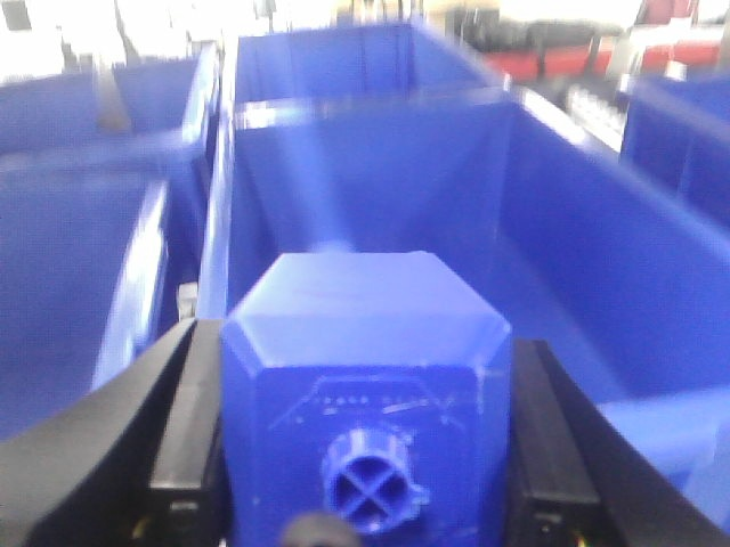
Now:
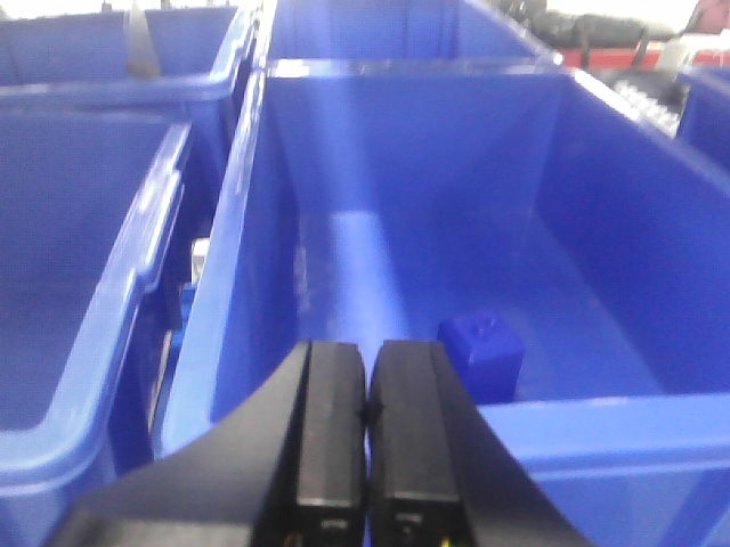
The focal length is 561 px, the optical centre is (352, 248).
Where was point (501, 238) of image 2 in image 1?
[470, 258]
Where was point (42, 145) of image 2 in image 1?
[27, 214]
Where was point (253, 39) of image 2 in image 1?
[219, 88]
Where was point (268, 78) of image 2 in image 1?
[237, 130]
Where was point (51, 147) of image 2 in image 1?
[36, 215]
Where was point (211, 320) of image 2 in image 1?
hidden
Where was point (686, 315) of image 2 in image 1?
[640, 321]
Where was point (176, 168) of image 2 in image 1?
[159, 228]
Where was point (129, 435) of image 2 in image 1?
hidden
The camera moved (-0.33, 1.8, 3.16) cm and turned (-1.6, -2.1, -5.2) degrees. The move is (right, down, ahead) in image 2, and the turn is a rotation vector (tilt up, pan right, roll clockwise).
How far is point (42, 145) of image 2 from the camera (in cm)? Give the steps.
Same point in image 1: (27, 214)
Lens distortion: small
Without the rotation = (27, 214) rotated by (1.6, 2.1, 5.2) degrees = (58, 171)
Shift in y = 171 - 145 = 26 px
Pixels from centre = 171 - 248 = -77 px
Depth = (focal length * move down - pixels from centre * move ahead) / shift = (561 * 1.8 - (-77) * 3.16) / 26 = (1009.8 - (-243.32)) / 26 = 1253.12 / 26 = 48.2 cm
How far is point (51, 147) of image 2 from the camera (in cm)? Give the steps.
Same point in image 1: (36, 215)
Lens distortion: small
Without the rotation = (36, 215) rotated by (1.6, 2.1, 5.2) degrees = (67, 173)
Shift in y = 173 - 147 = 26 px
Pixels from centre = 173 - 248 = -75 px
Depth = (focal length * move down - pixels from centre * move ahead) / shift = (561 * 1.8 - (-75) * 3.16) / 26 = (1009.8 - (-237)) / 26 = 1246.8 / 26 = 48.0 cm
